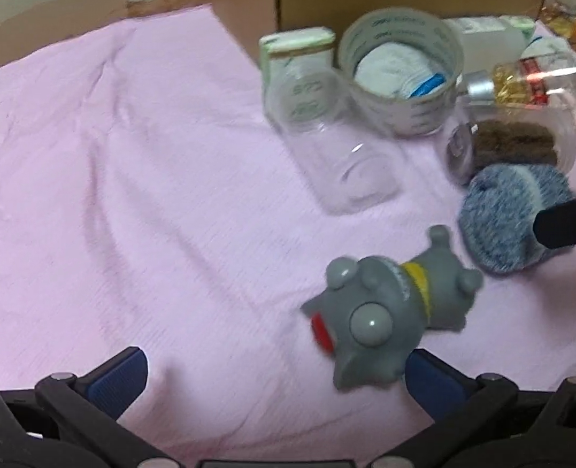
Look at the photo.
the pink cloth at pixel x=93, y=176 observed depth (inches) ... 9.5
range to the point at x=10, y=434 (inches) ... 2.2
measured depth of the point at x=571, y=109 (inches) ... 9.6
camera range to the point at x=173, y=137 (inches) ... 10.4
the point at x=41, y=213 observed depth (inches) ... 8.8
depth to the point at x=160, y=107 (inches) ... 11.3
